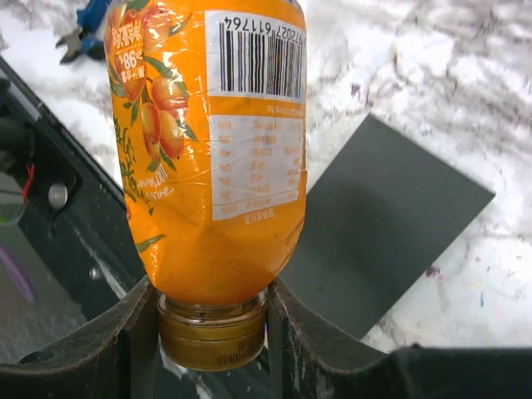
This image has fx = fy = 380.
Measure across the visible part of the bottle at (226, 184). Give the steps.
Actual span ≈ 5.7 cm
Opposite edges: (123, 185), (305, 184)
Span in the image = √((305 − 123)² + (185 − 184)²) = 182 px
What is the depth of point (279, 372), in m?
0.082
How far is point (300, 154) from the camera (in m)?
0.118
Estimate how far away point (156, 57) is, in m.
0.092
